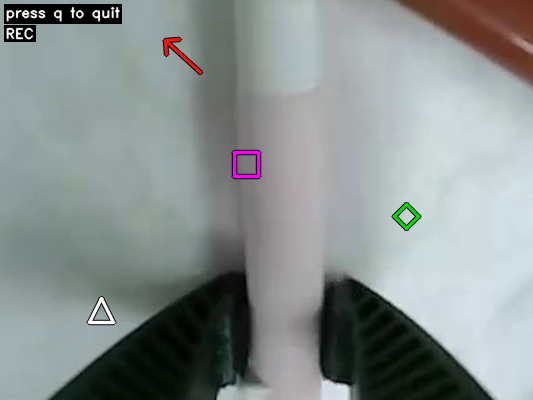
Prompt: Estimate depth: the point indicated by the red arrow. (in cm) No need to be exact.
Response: 12

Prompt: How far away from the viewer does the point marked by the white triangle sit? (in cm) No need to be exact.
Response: 13

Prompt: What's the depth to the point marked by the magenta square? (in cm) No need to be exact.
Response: 12

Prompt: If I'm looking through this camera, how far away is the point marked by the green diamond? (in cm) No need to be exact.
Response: 13

